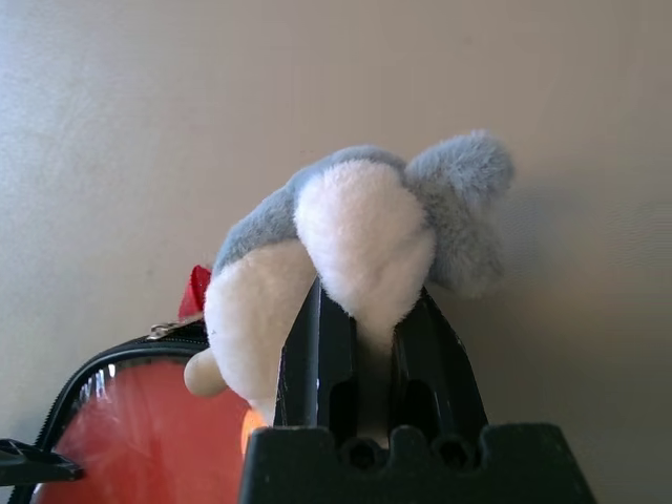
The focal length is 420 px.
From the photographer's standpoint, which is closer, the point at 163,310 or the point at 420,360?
the point at 420,360

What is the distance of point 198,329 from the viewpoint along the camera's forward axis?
0.569 ft

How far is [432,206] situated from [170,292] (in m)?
0.132

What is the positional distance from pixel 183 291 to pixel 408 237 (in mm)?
121

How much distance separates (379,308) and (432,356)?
1.8 cm

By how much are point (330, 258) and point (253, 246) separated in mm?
31

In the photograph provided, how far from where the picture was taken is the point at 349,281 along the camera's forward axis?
100mm

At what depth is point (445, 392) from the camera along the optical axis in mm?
80

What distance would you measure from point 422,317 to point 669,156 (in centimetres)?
8.4

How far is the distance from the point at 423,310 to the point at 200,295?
10.9 centimetres

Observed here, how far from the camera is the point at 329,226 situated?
99 mm

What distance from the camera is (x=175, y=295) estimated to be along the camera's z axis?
18.6 cm

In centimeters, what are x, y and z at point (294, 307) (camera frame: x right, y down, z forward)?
(-1.0, 1.6, 11.6)

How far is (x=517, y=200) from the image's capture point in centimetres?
13.0

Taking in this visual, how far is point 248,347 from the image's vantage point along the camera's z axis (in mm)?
115

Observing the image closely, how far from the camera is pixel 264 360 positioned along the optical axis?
0.115 m

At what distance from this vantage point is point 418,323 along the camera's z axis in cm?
9.9

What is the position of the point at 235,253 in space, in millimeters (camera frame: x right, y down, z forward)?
(-28, 1, 122)

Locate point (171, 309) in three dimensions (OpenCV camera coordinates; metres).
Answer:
(-0.071, 0.026, 0.185)
